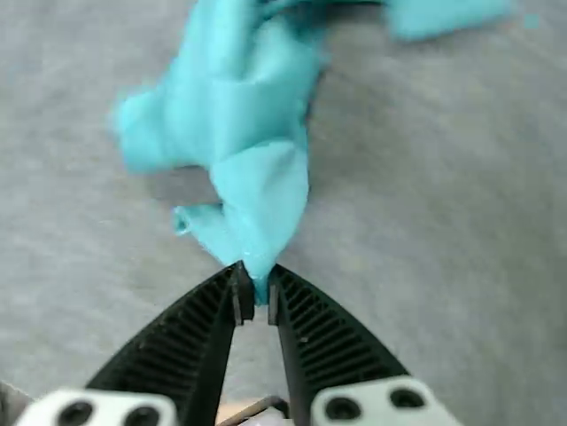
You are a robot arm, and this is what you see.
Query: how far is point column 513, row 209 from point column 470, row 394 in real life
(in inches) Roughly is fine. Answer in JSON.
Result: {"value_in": 5}
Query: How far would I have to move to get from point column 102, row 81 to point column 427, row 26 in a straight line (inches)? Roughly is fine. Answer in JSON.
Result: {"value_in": 8}
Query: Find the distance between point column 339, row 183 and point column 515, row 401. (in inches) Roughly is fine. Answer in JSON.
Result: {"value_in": 8}
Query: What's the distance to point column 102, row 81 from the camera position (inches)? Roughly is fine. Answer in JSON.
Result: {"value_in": 11}
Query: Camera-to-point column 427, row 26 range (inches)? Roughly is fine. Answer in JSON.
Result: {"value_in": 10}
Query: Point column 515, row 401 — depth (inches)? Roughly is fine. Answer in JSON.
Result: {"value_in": 11}
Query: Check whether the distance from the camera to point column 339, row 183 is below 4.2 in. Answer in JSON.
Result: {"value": false}
